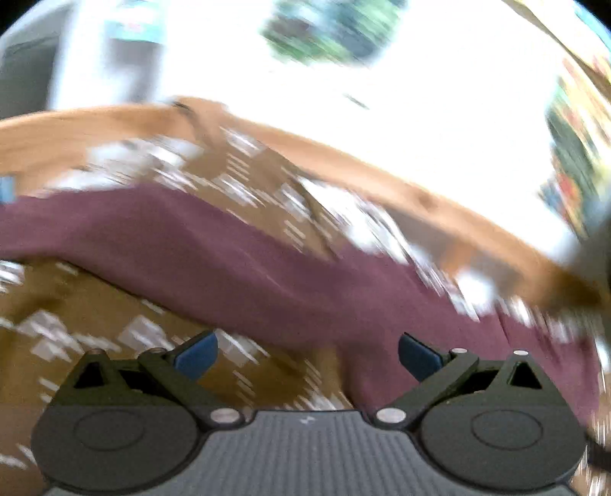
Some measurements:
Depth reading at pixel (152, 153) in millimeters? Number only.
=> 295
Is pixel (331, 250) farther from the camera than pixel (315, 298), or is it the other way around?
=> pixel (331, 250)
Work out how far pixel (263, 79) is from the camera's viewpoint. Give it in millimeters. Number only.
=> 454
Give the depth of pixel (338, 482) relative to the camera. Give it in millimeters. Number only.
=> 39
